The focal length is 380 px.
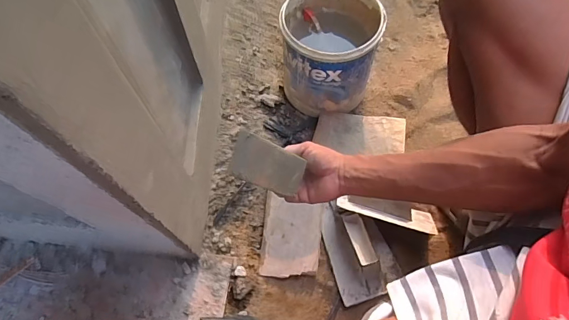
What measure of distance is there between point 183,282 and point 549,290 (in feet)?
1.604

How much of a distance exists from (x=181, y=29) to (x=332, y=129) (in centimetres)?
33.5

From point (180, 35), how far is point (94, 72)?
27.6cm

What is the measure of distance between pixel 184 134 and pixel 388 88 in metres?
0.464

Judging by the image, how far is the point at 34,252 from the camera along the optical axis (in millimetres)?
601

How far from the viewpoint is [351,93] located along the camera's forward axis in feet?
2.362

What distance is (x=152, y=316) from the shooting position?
0.584m

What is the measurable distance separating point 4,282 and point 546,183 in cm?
75.1

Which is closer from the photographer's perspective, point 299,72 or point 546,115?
point 546,115

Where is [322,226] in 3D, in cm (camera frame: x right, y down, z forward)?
(6.4, 11.3, 64.8)

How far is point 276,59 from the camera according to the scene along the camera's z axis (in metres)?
0.844

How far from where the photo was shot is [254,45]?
84.9 cm

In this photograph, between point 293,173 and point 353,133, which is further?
point 353,133

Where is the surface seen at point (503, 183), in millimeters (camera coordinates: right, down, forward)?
(225, 24, 399)

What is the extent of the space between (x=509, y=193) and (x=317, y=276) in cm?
33.0

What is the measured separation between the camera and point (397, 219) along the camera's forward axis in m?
0.611

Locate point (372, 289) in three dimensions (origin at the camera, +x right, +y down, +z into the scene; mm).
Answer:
(138, 203, 597)

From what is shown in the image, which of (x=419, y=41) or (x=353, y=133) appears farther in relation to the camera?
(x=419, y=41)

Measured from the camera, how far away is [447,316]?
377 mm

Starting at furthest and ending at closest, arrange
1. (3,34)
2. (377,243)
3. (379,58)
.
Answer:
(379,58) > (377,243) > (3,34)

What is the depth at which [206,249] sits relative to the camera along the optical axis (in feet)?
2.057

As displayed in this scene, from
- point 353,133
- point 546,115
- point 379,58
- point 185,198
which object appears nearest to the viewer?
point 546,115

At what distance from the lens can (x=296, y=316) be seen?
605 millimetres
